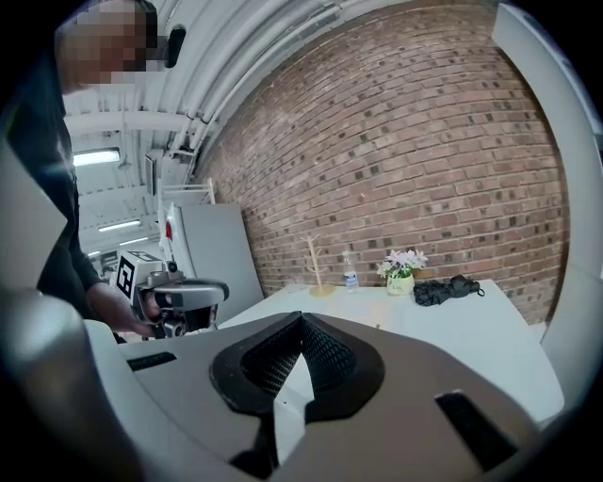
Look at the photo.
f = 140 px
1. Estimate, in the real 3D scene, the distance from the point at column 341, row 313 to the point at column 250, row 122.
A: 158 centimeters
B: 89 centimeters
A
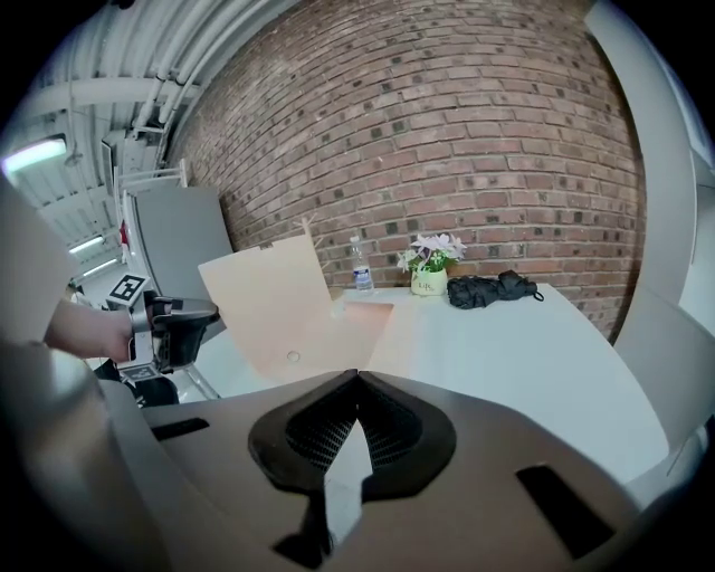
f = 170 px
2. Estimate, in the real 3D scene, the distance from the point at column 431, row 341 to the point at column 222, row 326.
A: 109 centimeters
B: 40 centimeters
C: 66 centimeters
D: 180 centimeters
A
